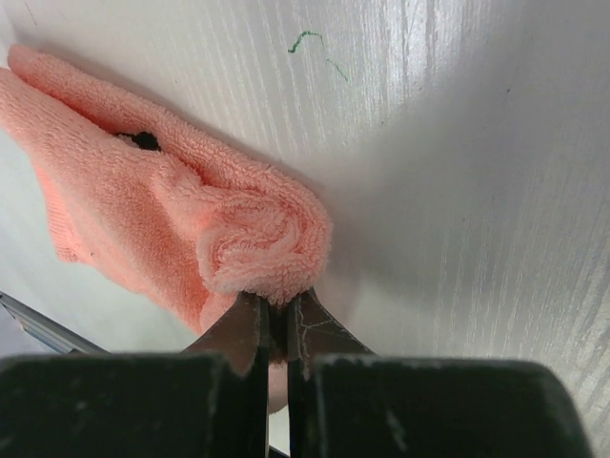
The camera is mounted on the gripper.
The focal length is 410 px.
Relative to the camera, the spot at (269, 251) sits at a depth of 13 centimetres.
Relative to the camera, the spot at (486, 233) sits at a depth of 11 centimetres.
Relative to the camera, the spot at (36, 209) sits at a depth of 28 centimetres.
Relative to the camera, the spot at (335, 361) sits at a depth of 3 centimetres.
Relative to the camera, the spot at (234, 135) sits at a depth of 14 centimetres.
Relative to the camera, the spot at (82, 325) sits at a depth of 42 centimetres.
